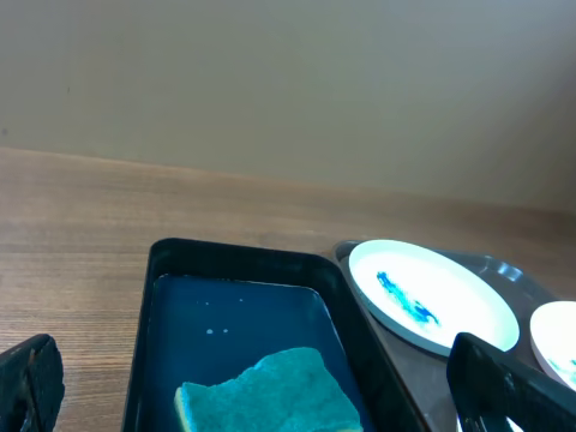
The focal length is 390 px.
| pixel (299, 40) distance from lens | 0.558 m. |
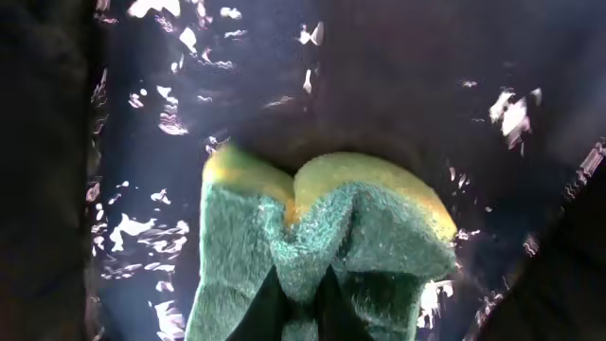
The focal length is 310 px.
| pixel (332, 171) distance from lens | 0.088 m. |
